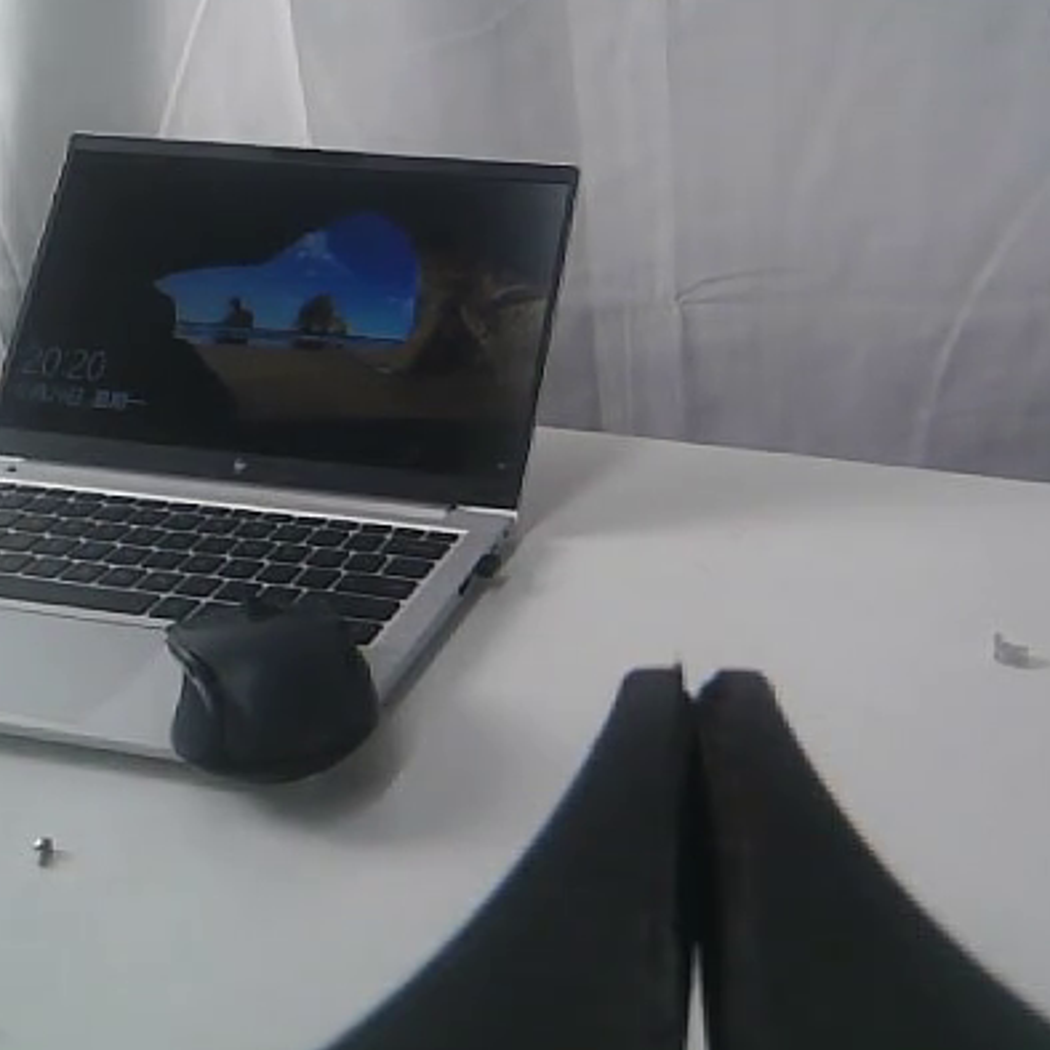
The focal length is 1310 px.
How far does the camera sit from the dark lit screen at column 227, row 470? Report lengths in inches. 26.7
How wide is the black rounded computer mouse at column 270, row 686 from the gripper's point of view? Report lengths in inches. 2.7
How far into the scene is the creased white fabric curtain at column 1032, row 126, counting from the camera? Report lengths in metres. 0.763
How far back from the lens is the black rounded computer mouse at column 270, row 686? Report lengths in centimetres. 45.7
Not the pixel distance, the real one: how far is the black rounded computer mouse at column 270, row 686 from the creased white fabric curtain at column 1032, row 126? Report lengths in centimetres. 53.1
